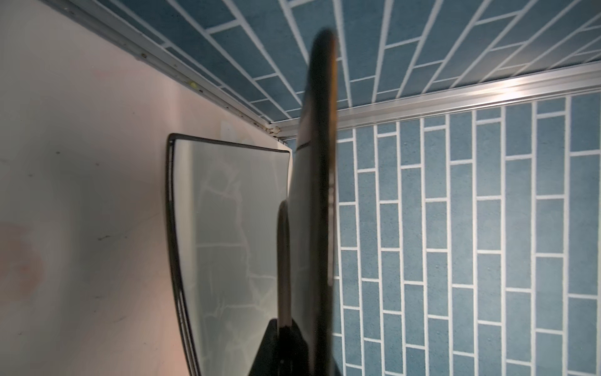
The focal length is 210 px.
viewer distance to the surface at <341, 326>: 18.5 inches.
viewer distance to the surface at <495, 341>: 15.1 inches.
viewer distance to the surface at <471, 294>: 15.4 inches.
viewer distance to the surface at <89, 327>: 4.4 inches.
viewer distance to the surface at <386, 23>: 8.1 inches.
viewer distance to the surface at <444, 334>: 16.1 inches.
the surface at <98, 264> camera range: 4.7 inches.
